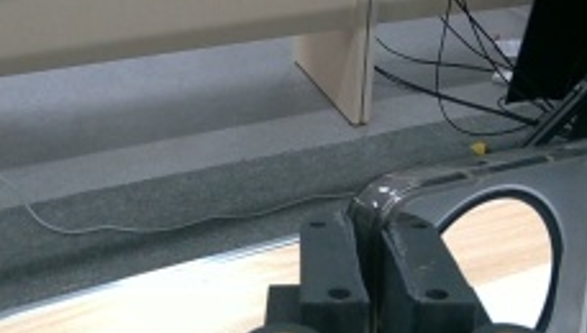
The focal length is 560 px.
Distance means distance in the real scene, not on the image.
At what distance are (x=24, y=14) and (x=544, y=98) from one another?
133.6cm

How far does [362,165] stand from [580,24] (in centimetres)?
67.2

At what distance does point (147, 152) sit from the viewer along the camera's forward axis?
68.74 inches

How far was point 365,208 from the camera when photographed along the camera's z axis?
117 mm

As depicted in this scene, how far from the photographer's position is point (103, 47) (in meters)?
1.471

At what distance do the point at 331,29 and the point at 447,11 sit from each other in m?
0.356

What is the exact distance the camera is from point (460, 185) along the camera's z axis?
122 millimetres

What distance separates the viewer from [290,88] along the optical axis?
6.807 ft

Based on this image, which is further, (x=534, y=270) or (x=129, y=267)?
(x=129, y=267)

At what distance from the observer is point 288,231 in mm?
1419

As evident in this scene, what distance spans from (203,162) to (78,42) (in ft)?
1.543

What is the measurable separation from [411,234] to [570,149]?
66 millimetres

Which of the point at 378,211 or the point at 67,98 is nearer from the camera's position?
the point at 378,211

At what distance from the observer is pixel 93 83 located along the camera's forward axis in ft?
7.107

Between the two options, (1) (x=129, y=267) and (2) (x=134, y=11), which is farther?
(2) (x=134, y=11)

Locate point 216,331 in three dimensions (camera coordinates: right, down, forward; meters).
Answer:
(-0.047, 0.102, 0.336)

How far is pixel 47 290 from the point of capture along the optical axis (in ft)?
4.180

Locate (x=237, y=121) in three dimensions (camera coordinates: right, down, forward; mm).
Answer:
(-185, -145, 1887)

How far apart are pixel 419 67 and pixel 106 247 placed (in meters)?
1.359

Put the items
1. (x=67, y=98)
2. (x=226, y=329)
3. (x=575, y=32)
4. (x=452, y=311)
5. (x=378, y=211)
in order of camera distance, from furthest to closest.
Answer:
(x=67, y=98) → (x=575, y=32) → (x=226, y=329) → (x=378, y=211) → (x=452, y=311)

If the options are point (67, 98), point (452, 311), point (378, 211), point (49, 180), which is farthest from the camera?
point (67, 98)

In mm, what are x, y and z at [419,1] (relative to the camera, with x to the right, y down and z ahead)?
(365, -475, 1642)

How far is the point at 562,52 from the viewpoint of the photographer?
1.418m
